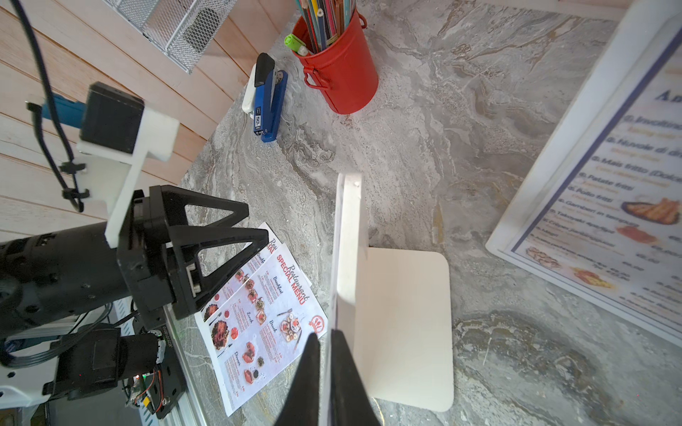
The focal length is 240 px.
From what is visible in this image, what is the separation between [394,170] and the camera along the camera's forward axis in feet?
1.101

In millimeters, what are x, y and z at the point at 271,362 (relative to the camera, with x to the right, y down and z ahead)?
(-80, 205, 343)

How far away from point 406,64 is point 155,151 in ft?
1.208

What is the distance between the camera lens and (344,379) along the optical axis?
0.069 m

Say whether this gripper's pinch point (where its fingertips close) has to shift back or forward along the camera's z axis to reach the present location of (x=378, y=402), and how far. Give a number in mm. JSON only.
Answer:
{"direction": "back", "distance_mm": 34}

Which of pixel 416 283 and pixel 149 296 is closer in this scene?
pixel 149 296

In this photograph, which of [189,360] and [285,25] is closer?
[189,360]

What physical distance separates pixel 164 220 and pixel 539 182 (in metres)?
0.263

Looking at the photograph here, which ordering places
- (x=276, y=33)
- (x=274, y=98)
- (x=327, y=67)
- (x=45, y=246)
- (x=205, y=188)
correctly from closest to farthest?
1. (x=45, y=246)
2. (x=327, y=67)
3. (x=274, y=98)
4. (x=205, y=188)
5. (x=276, y=33)

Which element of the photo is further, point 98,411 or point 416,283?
point 98,411

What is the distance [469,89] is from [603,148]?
0.747 ft

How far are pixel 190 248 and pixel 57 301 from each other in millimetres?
78

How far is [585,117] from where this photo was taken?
0.120 metres

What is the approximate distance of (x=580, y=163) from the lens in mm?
138

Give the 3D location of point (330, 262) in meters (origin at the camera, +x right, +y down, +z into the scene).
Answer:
(0.005, 0.070, 0.342)

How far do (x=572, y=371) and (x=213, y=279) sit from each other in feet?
1.044

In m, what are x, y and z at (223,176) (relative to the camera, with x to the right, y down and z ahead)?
(-0.222, -0.066, 0.510)

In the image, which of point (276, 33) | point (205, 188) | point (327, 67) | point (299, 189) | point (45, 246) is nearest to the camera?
point (45, 246)

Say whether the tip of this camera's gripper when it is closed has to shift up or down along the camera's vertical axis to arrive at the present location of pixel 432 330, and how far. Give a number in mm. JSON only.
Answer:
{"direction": "down", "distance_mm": 74}

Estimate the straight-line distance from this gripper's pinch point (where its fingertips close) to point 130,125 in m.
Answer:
0.160

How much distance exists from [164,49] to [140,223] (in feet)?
1.225

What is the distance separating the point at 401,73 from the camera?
372 mm

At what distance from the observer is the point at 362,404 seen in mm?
61

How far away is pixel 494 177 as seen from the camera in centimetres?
27.5

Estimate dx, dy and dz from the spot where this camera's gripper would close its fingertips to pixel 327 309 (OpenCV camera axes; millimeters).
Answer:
(-1, 76, 232)

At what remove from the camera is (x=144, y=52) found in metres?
0.454

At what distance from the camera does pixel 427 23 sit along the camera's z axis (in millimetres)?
374
